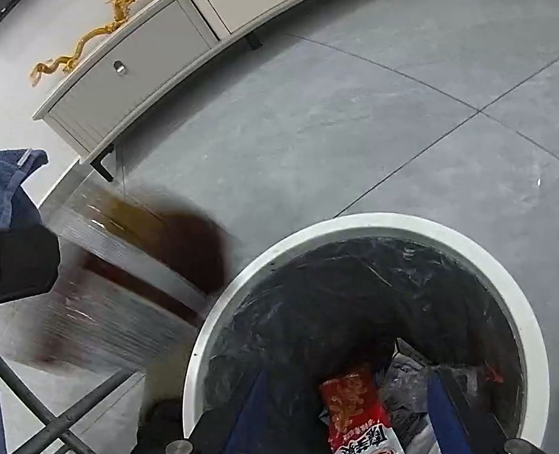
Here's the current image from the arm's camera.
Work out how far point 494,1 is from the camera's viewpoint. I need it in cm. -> 88
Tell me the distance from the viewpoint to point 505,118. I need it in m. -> 0.60
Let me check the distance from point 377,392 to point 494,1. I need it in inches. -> 47
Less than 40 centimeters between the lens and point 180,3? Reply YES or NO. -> NO
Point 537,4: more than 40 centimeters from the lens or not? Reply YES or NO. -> YES
